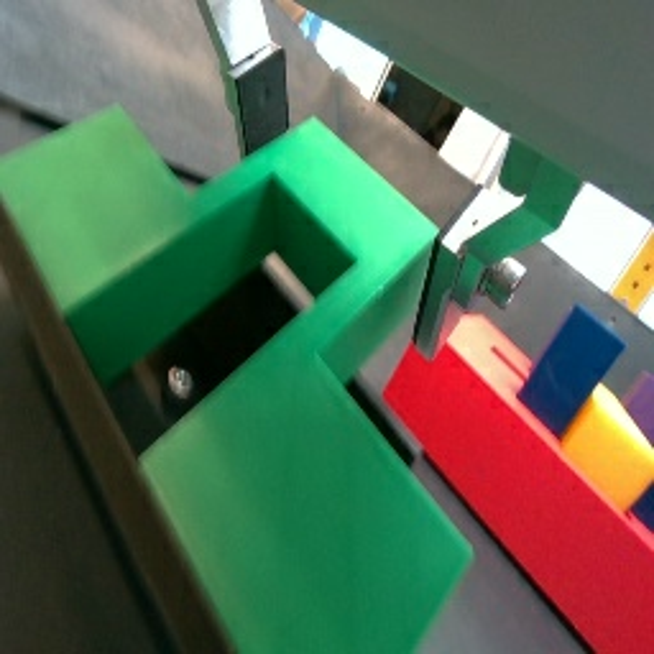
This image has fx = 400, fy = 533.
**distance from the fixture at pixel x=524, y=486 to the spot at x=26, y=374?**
23.5 cm

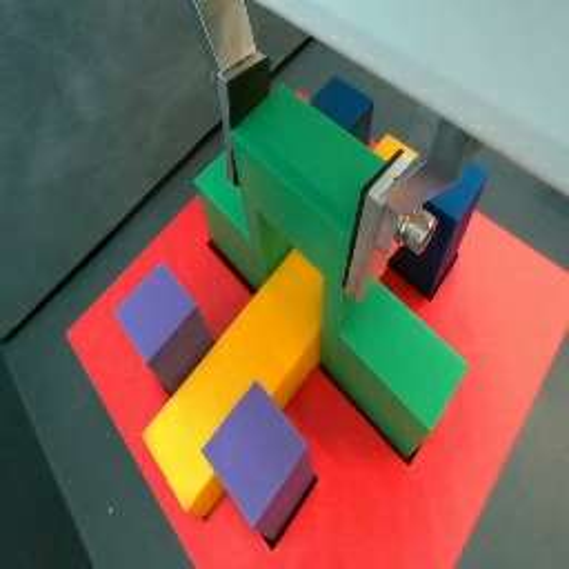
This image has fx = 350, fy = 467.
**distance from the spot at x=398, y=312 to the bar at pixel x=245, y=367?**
7.8 cm

